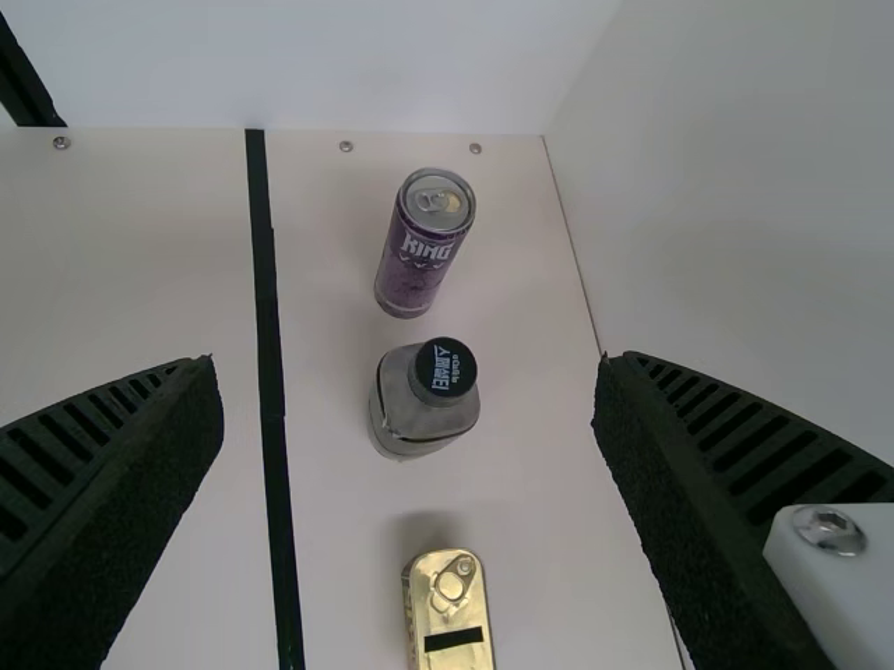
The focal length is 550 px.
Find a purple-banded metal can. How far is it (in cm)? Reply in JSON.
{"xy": [433, 217], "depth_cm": 37.8}
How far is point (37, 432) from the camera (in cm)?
7.9
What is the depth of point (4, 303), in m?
0.435
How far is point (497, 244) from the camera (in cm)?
56.3
